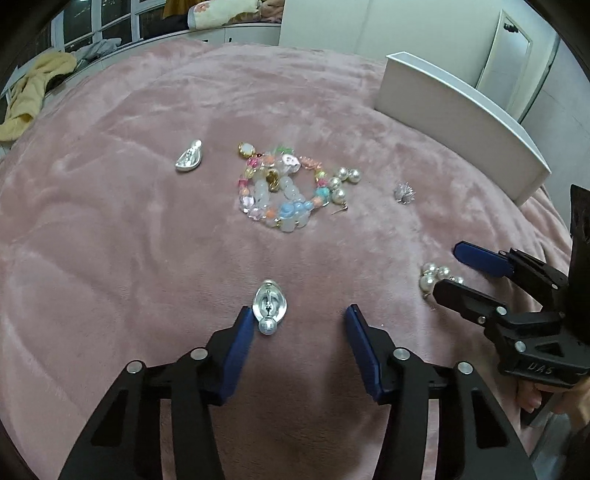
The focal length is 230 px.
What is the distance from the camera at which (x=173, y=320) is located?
10.2 cm

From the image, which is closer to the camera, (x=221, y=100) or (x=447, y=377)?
(x=447, y=377)

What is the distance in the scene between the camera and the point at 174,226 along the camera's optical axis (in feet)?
0.419

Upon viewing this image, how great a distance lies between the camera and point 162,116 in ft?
0.573

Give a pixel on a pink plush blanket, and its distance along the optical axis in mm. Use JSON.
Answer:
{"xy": [147, 221], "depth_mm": 125}

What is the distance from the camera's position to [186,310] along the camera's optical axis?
0.106m

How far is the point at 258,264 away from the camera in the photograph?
0.127 metres

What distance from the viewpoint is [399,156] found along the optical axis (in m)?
0.211

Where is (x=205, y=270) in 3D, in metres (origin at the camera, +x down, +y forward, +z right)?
(0.009, 0.119, -0.051)

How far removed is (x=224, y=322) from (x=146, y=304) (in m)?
0.046

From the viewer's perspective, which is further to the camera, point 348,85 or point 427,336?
point 348,85

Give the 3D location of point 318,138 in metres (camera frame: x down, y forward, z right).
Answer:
(-0.111, 0.198, 0.021)

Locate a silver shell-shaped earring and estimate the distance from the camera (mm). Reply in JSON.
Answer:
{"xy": [268, 302], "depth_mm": 114}

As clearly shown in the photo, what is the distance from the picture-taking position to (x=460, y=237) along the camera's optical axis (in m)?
0.169

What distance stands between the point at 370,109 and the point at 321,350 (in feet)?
1.029

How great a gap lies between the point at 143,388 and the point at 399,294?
145mm

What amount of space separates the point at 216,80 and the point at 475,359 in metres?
0.430

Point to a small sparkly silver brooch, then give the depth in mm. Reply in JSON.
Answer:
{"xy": [404, 193], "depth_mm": 184}

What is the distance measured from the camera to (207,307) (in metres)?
0.110

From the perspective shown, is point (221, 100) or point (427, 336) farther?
point (221, 100)

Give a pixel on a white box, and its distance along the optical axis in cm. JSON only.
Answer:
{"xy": [453, 110], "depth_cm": 20.3}
